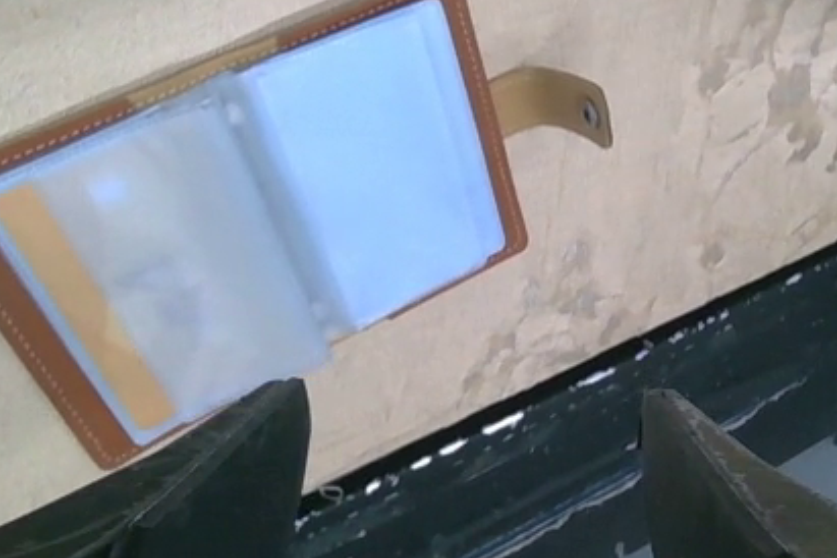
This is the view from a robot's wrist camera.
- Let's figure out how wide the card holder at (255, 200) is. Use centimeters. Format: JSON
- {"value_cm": 9.6}
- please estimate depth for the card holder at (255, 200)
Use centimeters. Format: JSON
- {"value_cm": 25.5}
